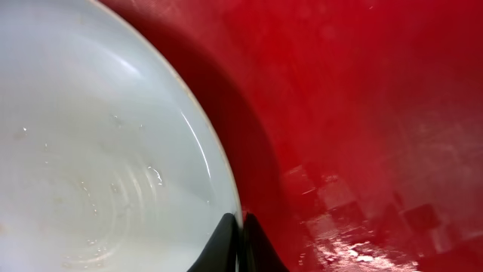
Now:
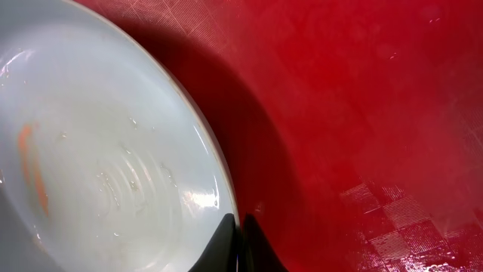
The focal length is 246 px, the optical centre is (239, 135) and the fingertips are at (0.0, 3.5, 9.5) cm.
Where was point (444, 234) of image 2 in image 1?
[368, 215]
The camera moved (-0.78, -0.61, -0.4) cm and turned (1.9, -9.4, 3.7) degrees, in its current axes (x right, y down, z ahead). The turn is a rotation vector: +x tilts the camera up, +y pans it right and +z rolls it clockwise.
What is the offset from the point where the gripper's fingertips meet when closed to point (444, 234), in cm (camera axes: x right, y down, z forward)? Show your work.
Match in image 1: (368, 215)
Lens distortion: small, but the point shifts too little to triangulate reliably
Depth ≈ 9.3 cm
Right of the camera = (x − centre x) × depth ÷ focal length = (444 − 239) × 9.3 ÷ 246 = 7.8 cm
Down from the camera = (y − centre y) × depth ÷ focal length = (234 − 135) × 9.3 ÷ 246 = 3.7 cm
From the fingertips = (right, down, depth) − fingertips = (7.8, 3.7, 9.3) − (0.0, 3.5, 9.5) = (7.8, 0.2, -0.2) cm
Between the fingers? no
